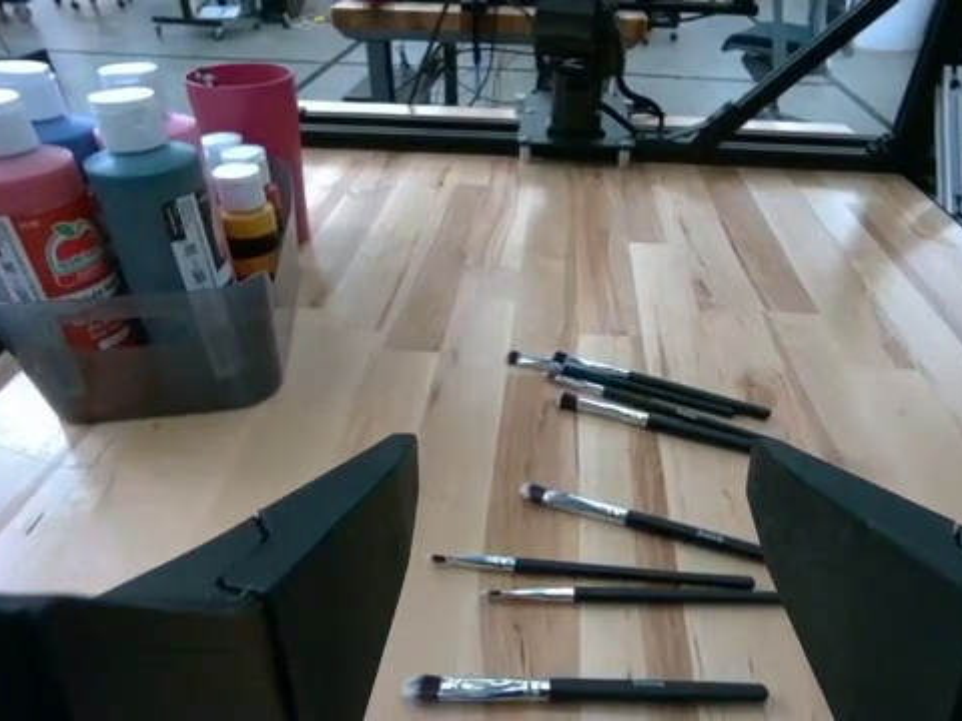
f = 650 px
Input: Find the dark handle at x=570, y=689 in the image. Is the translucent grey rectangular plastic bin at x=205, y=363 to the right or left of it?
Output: left
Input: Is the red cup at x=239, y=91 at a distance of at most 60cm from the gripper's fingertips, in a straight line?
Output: yes
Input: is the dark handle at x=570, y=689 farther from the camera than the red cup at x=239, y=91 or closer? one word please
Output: closer
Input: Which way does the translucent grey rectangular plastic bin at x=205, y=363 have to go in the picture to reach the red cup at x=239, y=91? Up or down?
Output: up
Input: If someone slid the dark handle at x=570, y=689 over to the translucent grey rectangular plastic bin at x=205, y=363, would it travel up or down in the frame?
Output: up
